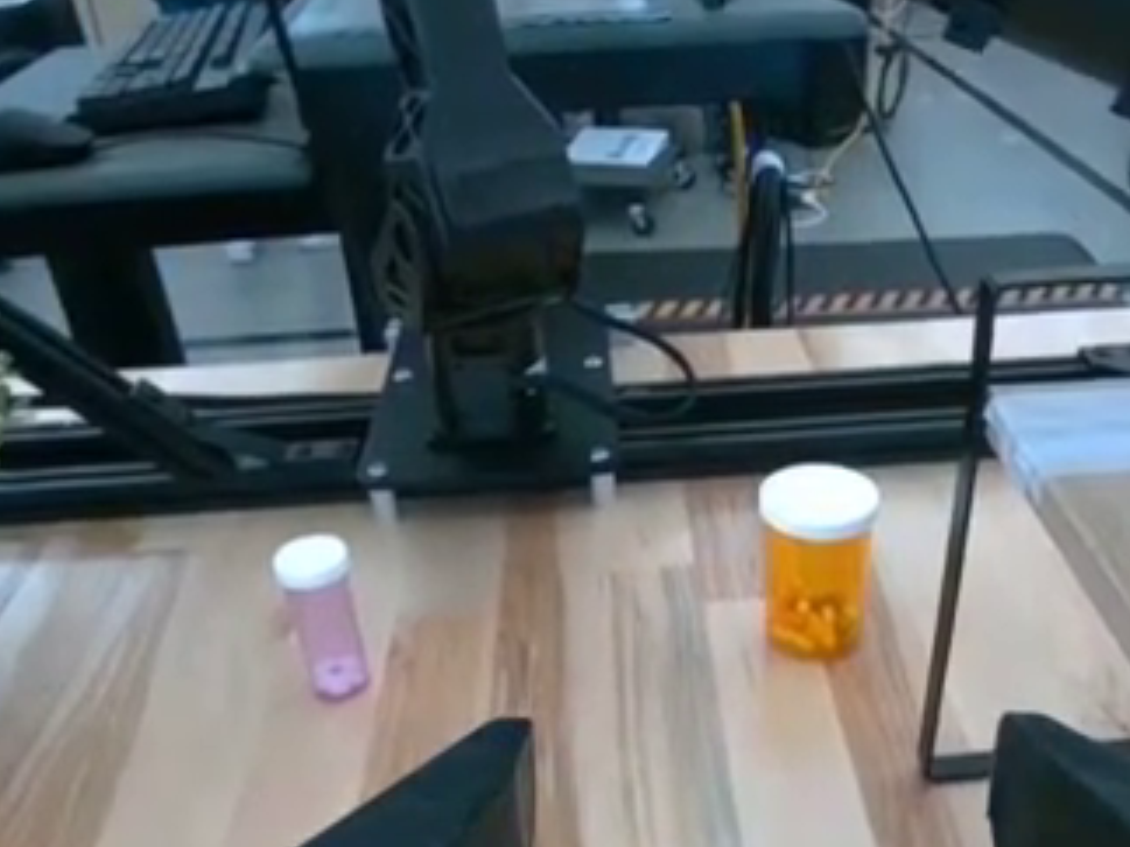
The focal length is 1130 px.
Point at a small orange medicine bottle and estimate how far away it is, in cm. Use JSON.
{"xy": [813, 498], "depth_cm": 43.0}
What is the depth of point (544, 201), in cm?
48.9
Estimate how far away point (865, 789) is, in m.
0.395
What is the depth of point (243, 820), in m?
0.392
